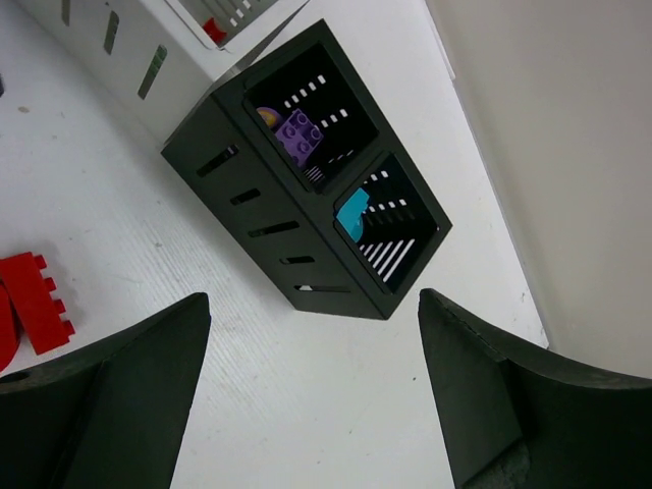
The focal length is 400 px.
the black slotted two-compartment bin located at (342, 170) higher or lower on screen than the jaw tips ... higher
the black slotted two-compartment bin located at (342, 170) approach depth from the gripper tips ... 13.4cm
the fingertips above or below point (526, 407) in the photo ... above
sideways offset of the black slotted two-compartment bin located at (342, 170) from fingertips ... 1.6cm right
